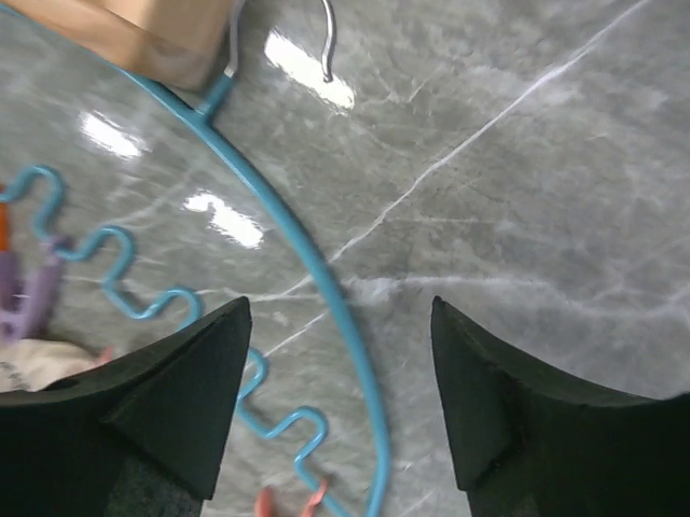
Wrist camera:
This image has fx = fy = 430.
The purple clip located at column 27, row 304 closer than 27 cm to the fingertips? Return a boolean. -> true
